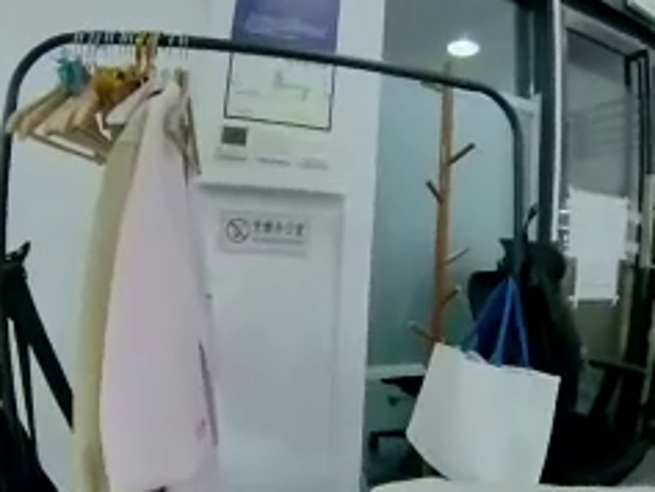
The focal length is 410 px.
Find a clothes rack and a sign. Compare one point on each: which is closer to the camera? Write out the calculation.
Clothes rack: at (92, 34), depth ≈ 60.8 cm
Sign: at (247, 233), depth ≈ 113.9 cm
Comparison: 60.8 < 113.9
Closer to the camera: clothes rack
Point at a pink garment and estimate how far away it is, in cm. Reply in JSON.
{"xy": [161, 424], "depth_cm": 47.8}
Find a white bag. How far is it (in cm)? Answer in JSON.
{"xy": [479, 424], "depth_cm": 84.3}
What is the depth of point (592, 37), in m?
1.83
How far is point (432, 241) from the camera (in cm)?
170.3
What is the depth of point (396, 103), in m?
1.57
